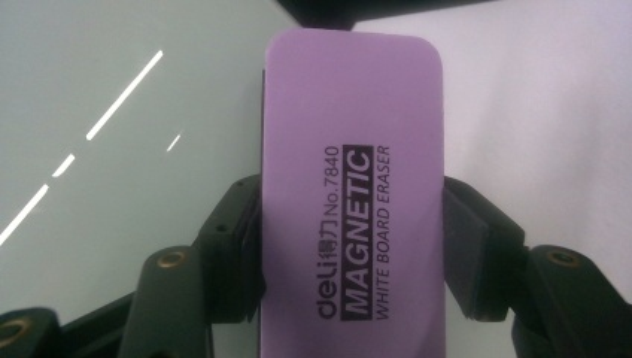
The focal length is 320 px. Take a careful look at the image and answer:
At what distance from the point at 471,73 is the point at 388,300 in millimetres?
314

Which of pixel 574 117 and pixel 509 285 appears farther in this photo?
pixel 574 117

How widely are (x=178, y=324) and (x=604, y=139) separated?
29.2cm

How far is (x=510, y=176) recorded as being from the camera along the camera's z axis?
244 mm

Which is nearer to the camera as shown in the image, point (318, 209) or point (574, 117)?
point (318, 209)

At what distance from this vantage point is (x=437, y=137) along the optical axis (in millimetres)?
81

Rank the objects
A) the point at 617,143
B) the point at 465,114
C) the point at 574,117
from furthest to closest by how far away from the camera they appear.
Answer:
the point at 465,114 → the point at 574,117 → the point at 617,143

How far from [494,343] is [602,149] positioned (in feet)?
0.525

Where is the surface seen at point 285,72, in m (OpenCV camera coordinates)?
(-0.007, -0.026, 0.080)

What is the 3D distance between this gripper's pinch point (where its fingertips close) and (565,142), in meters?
0.219

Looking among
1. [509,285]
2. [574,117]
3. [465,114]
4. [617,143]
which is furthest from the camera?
[465,114]

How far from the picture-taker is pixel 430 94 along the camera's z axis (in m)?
0.082

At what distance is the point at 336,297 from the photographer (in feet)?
0.245

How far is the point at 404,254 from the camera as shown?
0.078 metres

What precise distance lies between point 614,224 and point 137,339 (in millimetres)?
258

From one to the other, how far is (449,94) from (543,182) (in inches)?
5.09

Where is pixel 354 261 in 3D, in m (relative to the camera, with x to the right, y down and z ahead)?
(0.009, 0.020, 0.076)

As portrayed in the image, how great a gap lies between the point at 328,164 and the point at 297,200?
0.011 metres

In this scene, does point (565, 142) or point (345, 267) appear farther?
point (565, 142)

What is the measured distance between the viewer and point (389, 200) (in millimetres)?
78

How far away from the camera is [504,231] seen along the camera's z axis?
66 mm

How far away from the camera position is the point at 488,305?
70mm

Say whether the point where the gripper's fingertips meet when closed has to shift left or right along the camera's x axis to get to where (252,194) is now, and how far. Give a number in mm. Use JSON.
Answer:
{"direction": "left", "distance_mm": 27}

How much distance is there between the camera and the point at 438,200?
80 millimetres

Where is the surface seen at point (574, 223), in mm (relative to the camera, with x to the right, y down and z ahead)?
(168, 29, 206)

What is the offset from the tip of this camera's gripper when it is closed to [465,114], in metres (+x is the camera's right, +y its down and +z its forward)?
(0.129, -0.066, 0.185)

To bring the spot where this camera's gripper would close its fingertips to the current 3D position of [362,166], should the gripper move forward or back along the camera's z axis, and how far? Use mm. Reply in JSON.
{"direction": "back", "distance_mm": 34}
